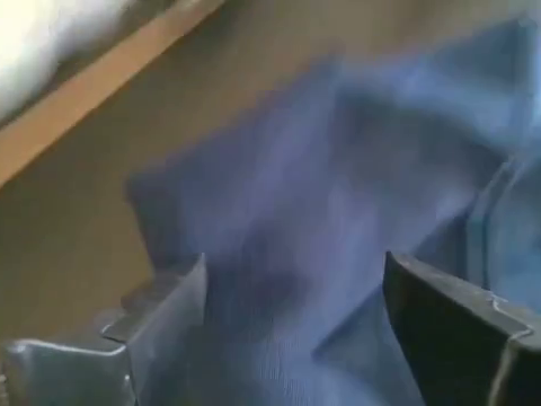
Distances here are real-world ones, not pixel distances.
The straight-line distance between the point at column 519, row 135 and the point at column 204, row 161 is 139 mm.
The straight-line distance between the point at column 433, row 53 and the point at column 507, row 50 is 37 mm.
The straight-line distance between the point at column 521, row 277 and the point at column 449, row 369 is 93 mm.
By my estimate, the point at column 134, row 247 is 140 mm from the camera.
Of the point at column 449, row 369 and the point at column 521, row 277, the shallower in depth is the point at column 449, row 369.
